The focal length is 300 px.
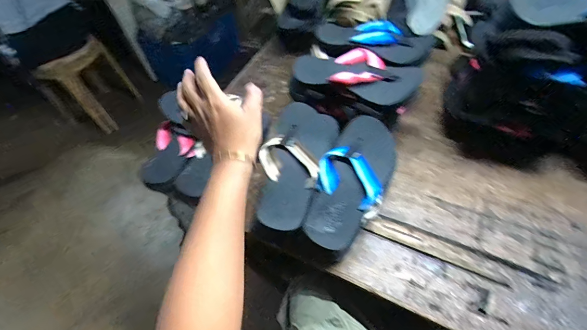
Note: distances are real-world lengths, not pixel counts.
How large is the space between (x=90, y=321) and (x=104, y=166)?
0.688 metres

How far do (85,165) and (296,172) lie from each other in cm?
136.2

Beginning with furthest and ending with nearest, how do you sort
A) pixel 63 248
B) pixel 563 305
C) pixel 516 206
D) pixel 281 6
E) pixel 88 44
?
pixel 88 44
pixel 63 248
pixel 281 6
pixel 516 206
pixel 563 305

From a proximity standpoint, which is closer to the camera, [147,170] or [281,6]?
[147,170]

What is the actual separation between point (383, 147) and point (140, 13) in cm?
170.4

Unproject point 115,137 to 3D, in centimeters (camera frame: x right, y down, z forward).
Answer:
(-99.7, -15.3, 167.7)

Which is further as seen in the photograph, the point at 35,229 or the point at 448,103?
the point at 35,229

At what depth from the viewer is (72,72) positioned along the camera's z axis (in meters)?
1.476

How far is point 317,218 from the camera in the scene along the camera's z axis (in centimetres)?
45.7

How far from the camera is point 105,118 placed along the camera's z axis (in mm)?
1631

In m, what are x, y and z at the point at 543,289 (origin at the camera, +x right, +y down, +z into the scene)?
(0.390, 0.195, 0.469)

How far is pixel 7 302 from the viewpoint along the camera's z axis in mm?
1190

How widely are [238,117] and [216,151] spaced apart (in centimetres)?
5.3

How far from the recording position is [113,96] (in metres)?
1.626

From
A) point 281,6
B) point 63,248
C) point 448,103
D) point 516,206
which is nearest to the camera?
point 516,206

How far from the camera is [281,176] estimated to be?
0.491m

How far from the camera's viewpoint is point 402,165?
1.992 feet

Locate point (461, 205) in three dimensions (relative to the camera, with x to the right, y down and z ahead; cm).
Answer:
(31.3, 7.6, 55.7)

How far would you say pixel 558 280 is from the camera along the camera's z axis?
473 millimetres

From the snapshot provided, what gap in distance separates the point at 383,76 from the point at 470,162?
25.2cm

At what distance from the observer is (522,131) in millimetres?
580

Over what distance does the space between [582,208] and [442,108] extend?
0.308 m

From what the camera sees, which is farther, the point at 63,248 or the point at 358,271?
the point at 63,248
